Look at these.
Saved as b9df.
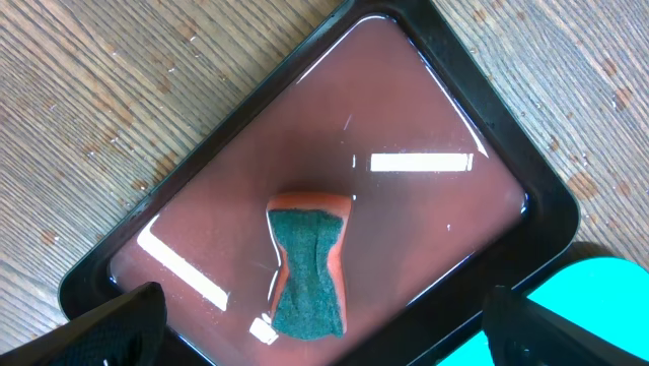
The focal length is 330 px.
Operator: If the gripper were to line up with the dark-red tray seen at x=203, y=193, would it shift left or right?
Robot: left
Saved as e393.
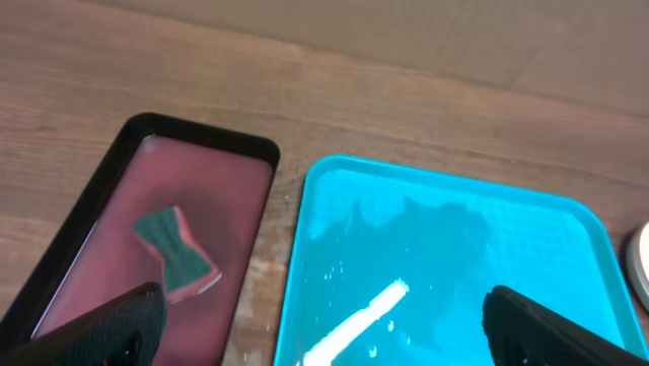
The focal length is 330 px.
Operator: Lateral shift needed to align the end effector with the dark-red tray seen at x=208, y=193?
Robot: 5.6 inches left
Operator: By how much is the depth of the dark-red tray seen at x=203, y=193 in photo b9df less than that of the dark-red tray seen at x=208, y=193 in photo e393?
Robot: 7.0 inches
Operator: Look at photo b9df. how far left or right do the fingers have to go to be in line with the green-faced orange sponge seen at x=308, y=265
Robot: 0.4 inches left
